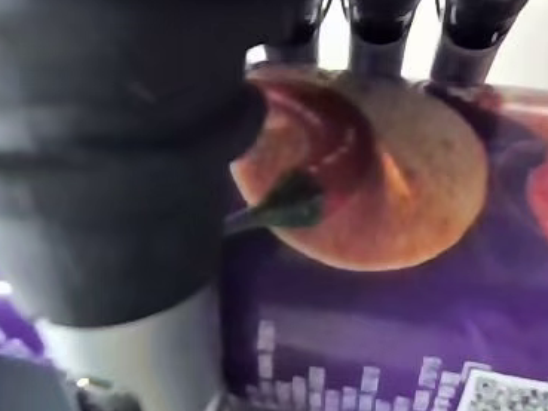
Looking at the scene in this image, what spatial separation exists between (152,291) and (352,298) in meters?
0.035

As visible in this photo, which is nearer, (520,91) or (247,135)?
(247,135)

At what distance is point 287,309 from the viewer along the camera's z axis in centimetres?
8.0

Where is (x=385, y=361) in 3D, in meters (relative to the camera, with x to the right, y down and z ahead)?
(0.020, 0.028, 0.078)

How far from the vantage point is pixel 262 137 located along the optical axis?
88mm

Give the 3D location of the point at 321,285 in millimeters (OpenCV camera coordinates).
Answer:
(9, 14, 79)

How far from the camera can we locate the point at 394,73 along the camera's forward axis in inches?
4.79

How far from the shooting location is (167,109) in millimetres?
51

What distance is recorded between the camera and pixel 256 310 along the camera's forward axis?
0.264ft

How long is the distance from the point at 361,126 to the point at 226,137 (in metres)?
0.040

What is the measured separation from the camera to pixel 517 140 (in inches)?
3.44

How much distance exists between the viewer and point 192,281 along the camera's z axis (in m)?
0.067

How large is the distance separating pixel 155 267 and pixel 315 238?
0.102 feet

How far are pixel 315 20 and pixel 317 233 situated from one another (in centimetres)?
6.3

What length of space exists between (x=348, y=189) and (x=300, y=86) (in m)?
0.027

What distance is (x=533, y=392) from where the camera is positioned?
0.075 m

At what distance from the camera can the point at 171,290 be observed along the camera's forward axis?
6.4 cm

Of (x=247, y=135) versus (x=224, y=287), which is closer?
(x=247, y=135)

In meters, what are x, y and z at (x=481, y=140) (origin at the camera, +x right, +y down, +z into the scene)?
(0.041, -0.013, 0.087)

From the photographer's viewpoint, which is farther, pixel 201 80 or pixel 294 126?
pixel 294 126
